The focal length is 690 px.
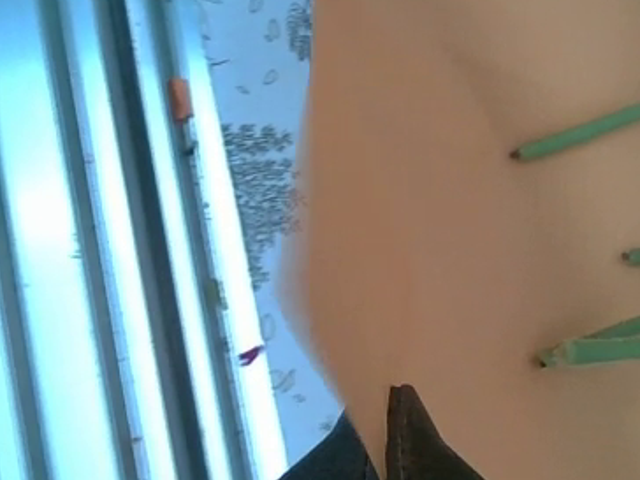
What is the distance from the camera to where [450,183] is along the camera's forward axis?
22.0 centimetres

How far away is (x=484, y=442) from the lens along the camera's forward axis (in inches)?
8.09

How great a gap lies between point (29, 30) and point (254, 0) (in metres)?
0.076

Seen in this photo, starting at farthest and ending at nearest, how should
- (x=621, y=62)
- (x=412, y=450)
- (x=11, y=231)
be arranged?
(x=11, y=231) > (x=621, y=62) > (x=412, y=450)

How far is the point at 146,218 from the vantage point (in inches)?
9.14

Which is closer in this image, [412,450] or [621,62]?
[412,450]

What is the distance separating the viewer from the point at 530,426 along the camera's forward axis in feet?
0.674

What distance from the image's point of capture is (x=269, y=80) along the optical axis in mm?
232

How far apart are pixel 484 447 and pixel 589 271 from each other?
2.53 inches

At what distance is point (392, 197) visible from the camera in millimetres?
222

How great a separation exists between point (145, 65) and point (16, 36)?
0.045 m

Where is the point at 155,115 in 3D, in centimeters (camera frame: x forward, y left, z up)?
(23.7, 5.3, 4.0)

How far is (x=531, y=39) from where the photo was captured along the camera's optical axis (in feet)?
0.724

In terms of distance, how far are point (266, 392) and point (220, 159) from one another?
7.7cm

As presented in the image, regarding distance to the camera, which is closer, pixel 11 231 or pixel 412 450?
pixel 412 450

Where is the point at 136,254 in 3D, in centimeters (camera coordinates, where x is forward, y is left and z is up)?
(23.1, 5.9, -0.5)

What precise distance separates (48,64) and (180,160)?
2.19 inches

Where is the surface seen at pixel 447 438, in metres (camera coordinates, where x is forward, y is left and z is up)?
(0.206, -0.039, -0.061)

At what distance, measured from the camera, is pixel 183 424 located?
22.1 cm

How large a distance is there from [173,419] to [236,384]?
0.023 m

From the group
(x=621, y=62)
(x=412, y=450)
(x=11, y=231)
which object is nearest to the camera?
(x=412, y=450)

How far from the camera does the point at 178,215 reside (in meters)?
0.231
